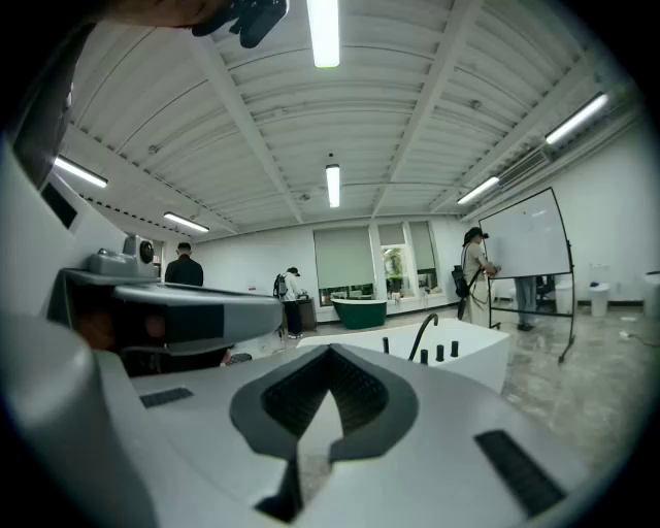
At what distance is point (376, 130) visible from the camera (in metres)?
1.586

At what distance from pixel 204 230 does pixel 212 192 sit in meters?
1.111

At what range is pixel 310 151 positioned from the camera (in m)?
1.892

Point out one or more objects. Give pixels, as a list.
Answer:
- tub (473,355)

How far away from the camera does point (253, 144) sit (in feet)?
4.675

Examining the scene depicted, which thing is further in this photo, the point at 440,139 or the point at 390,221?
the point at 390,221

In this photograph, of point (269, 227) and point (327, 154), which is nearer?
point (327, 154)

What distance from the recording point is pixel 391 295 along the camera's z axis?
13.084ft

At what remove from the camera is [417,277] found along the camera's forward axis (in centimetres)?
394.6

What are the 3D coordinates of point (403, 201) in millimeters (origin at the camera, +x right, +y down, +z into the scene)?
(1856, -1639, 3590)

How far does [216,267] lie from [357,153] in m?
4.642

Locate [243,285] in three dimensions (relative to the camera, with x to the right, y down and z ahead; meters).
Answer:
(-2.399, 0.532, 3.961)

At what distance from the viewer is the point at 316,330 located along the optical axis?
11.076 ft

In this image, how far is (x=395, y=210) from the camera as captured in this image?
386.7cm

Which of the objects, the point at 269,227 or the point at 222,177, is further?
the point at 269,227

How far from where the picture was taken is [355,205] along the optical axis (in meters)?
3.704

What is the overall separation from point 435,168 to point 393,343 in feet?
10.012

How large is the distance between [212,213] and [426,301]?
18.949 feet
